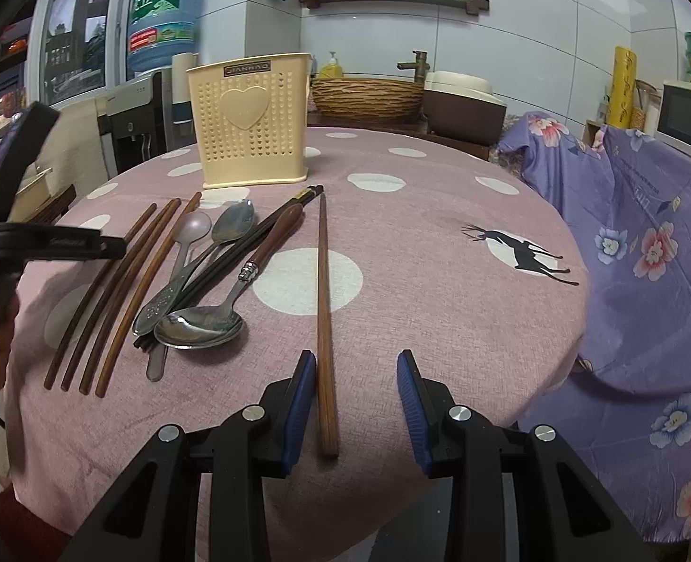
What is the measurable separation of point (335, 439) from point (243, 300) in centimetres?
10.0

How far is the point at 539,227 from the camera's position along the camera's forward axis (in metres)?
0.266

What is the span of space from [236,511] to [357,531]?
0.191 ft

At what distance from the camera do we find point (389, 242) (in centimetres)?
22.1

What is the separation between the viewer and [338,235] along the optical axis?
228 millimetres

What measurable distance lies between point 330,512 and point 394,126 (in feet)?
2.827

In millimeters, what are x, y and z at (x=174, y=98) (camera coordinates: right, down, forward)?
(-534, -563, 651)

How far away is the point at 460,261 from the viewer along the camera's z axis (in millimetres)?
203

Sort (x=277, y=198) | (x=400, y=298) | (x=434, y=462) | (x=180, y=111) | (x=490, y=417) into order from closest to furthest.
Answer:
(x=434, y=462), (x=490, y=417), (x=400, y=298), (x=277, y=198), (x=180, y=111)

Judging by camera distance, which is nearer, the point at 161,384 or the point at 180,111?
the point at 161,384

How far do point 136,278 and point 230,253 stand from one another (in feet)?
0.269

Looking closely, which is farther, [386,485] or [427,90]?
[427,90]

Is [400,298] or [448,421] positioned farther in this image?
[400,298]

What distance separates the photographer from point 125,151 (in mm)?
765

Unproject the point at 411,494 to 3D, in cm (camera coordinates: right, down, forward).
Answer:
(2.4, 8.1, 8.6)

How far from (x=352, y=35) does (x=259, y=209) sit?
1151 millimetres

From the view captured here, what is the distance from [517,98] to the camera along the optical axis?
84.9 centimetres

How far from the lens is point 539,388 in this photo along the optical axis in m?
0.117

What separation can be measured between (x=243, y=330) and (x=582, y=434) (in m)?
0.786

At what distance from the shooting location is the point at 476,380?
0.124 meters

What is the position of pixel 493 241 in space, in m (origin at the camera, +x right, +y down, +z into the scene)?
(0.130, -0.036, 0.231)

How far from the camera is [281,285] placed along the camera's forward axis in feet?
0.584

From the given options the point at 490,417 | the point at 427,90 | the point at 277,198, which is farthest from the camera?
the point at 427,90
